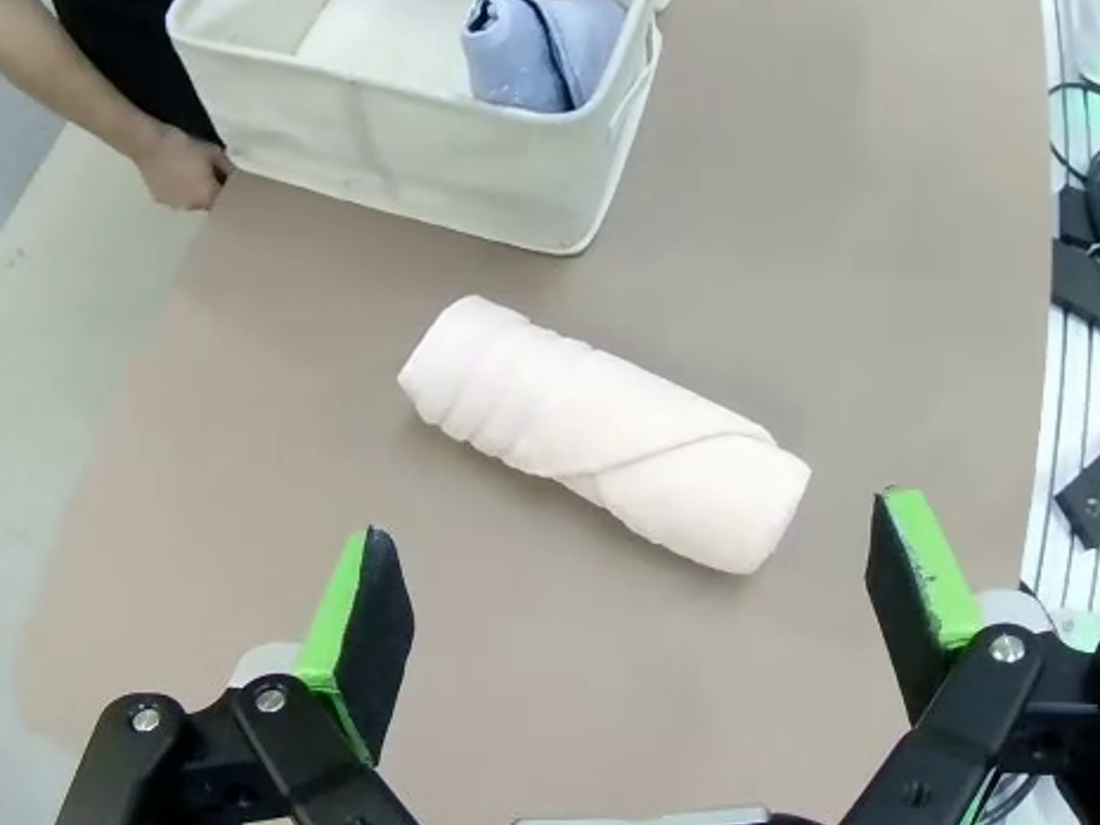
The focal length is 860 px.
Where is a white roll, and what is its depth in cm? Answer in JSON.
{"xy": [561, 410], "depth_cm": 44.3}
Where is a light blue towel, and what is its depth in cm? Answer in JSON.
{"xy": [535, 48], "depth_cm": 45.2}
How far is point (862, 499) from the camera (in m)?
0.490
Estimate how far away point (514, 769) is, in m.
0.425
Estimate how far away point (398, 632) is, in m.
0.130
